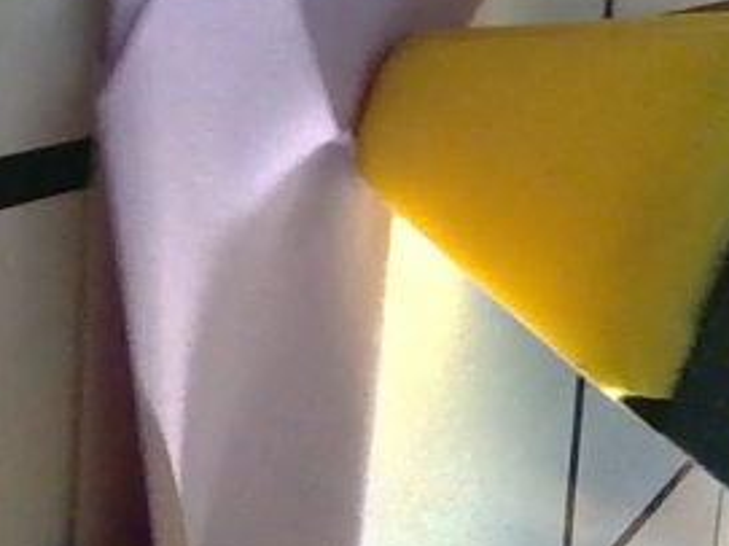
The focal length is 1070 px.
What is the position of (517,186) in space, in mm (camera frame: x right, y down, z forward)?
(14, -8, 101)

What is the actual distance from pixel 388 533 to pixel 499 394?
0.03 meters

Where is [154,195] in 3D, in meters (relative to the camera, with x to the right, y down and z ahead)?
(-0.017, -0.006, 0.087)

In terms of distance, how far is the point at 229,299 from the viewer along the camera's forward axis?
9.9 centimetres

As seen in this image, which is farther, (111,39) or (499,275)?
(499,275)

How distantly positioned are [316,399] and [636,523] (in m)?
0.14

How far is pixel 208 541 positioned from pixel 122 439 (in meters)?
0.02

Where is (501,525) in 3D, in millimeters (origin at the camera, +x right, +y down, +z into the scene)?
(20, 38, 170)

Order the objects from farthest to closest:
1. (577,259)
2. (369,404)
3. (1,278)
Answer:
(369,404), (577,259), (1,278)

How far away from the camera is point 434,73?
107 mm

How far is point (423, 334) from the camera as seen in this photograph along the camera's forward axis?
0.14 meters

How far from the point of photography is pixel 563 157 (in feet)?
0.32

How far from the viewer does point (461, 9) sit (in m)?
0.12

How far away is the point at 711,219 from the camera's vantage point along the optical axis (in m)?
0.09

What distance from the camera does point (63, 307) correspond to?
83mm

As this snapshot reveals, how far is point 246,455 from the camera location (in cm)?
10.6

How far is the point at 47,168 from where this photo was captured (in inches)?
3.11

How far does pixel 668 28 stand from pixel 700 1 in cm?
11.5

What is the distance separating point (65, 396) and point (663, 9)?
0.14 meters

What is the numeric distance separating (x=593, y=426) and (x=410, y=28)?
0.10 m

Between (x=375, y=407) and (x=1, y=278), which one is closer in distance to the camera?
(x=1, y=278)

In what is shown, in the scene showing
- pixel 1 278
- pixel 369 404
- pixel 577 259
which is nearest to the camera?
pixel 1 278
